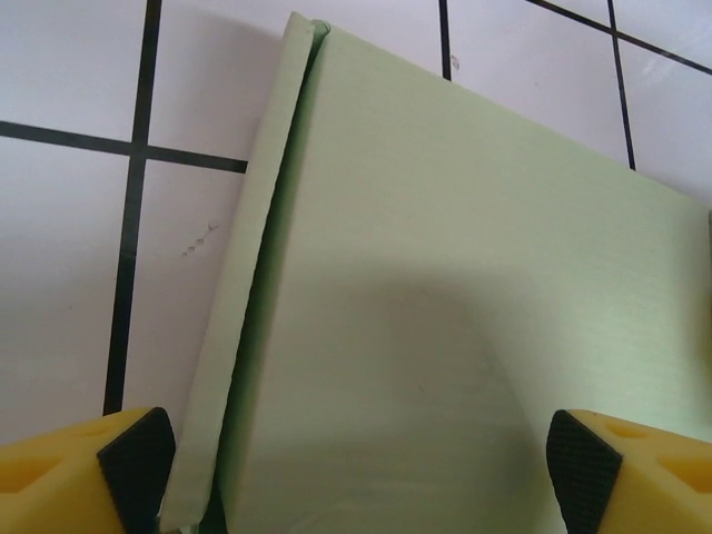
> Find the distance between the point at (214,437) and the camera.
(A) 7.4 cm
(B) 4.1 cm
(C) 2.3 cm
(A)
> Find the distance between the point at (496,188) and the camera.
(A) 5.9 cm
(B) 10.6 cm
(B)
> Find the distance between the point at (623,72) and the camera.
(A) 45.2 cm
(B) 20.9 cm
(B)
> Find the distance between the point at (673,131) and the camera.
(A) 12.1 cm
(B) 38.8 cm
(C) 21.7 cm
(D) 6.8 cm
(C)
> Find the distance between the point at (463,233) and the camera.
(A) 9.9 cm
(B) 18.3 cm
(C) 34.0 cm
(A)
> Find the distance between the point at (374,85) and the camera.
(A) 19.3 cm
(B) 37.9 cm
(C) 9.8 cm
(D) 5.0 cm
(C)
